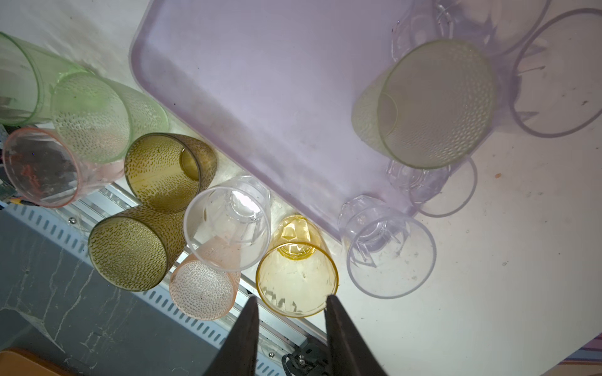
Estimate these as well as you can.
Horizontal side of the amber tumbler at x=170, y=162 where the fingertips appear: right
In this photo, the way the frosted tumbler at x=51, y=176 must go, left or right, to reach the amber tumbler at x=170, y=162 is right.
